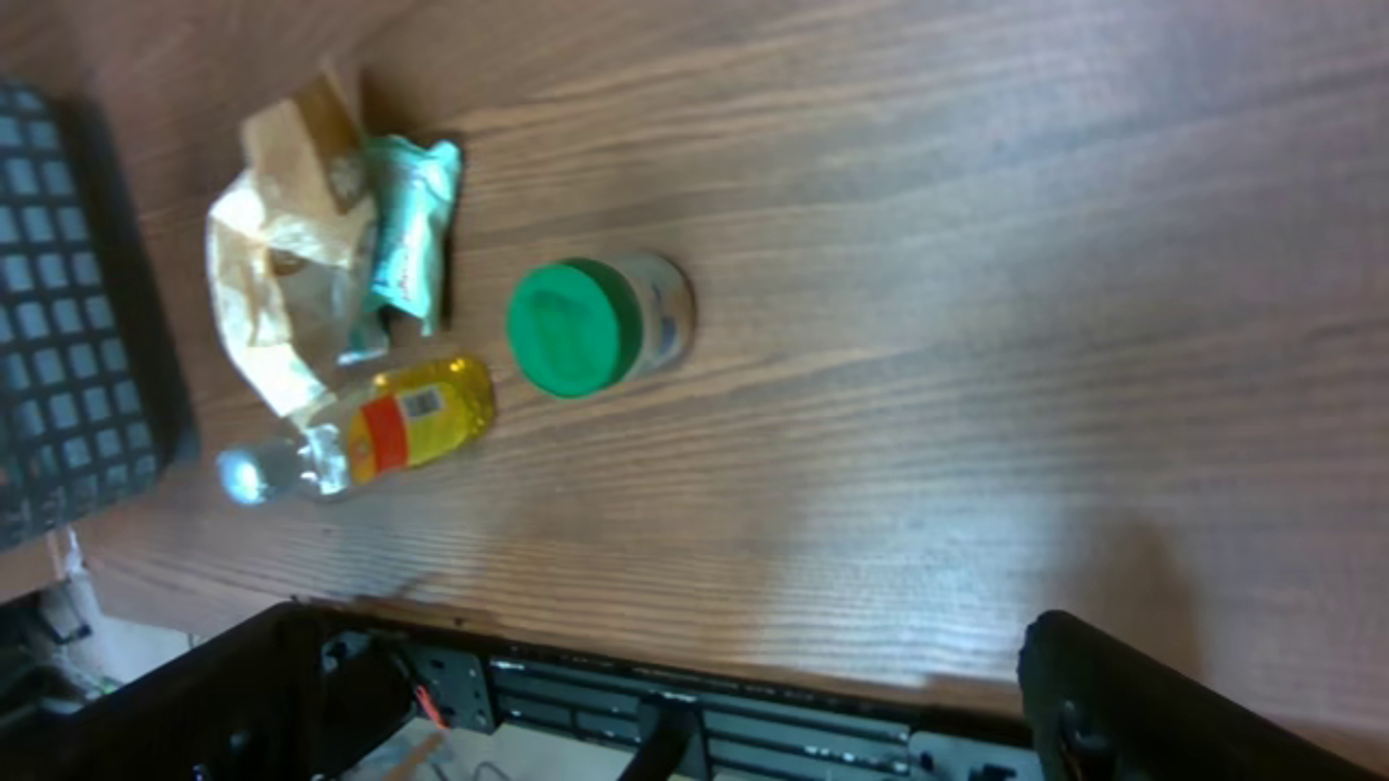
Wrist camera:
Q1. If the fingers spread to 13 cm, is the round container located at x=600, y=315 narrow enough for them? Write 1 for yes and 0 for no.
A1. 1

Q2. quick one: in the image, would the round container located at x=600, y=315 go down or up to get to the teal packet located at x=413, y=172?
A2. up

